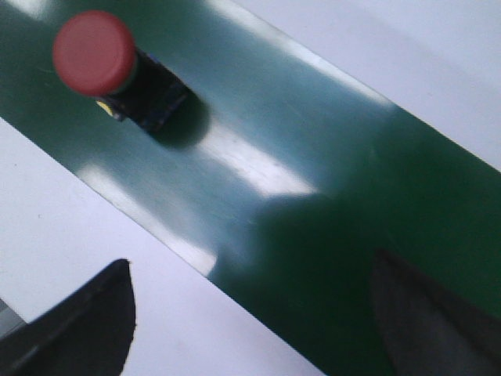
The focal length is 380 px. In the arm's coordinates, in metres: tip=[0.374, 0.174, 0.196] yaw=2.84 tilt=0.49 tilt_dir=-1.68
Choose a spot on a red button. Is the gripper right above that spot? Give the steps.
Red button: at (92, 50)
Spot straight below the gripper: (276, 255)
Gap right in the picture ≈ -0.057 m
Gap up in the picture ≈ 0.080 m
Picture right, in the arm's axes = (cos(yaw), sin(yaw)) = (cos(2.84), sin(2.84)) = (-0.955, 0.297)
Picture up, in the arm's axes = (-sin(yaw), cos(yaw)) = (-0.297, -0.955)
Move = gap right · picture right + gap up · picture up = -0.057 · (-0.955, 0.297) + 0.080 · (-0.297, -0.955) = (0.031, -0.093) m
Target = tip + move = (0.374, 0.174) + (0.031, -0.093) = (0.405, 0.081) m
Length of the move = √(0.031² + (-0.093)²) = 0.098 m
Lined up (within 0.02 m)? 0.098 ≥ 0.02, so no
